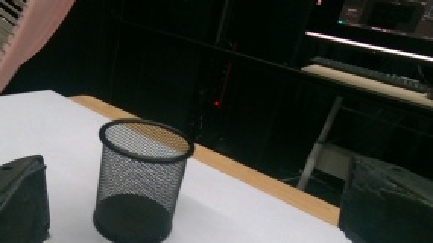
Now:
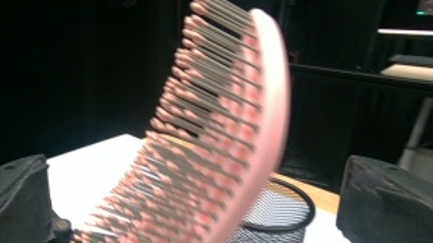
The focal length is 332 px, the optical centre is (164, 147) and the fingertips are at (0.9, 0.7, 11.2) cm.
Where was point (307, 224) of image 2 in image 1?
[187, 157]
